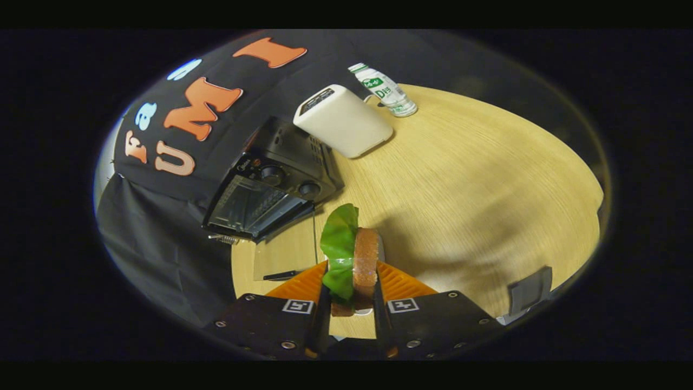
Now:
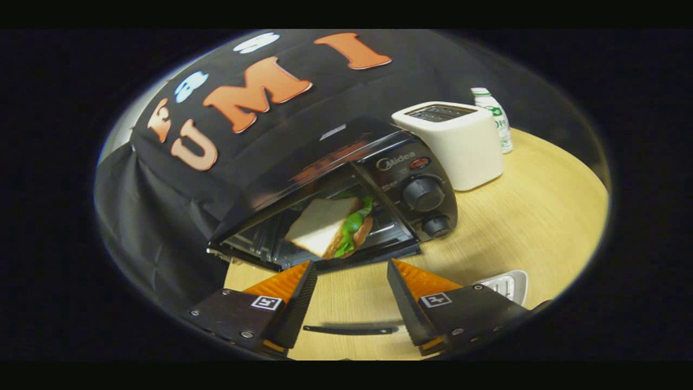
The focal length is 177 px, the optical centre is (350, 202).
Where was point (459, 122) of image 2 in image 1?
[318, 107]
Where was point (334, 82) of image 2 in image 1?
[261, 83]
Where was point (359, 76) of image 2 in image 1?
[282, 72]
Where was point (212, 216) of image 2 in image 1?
[205, 209]
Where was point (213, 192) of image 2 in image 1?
[203, 190]
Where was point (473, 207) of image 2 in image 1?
[360, 170]
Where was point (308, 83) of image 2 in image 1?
[240, 90]
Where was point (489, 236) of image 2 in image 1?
[365, 197]
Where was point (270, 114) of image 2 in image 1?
[220, 121]
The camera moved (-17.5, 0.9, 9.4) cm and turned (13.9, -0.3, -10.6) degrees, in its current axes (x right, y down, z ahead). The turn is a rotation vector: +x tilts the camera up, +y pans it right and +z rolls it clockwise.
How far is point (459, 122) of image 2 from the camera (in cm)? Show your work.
Match in image 1: (318, 107)
Lens distortion: too large to triangulate
Depth: about 18.0 cm
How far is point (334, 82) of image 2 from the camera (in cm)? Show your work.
Match in image 1: (261, 83)
Lens distortion: too large to triangulate
Depth: about 44.4 cm
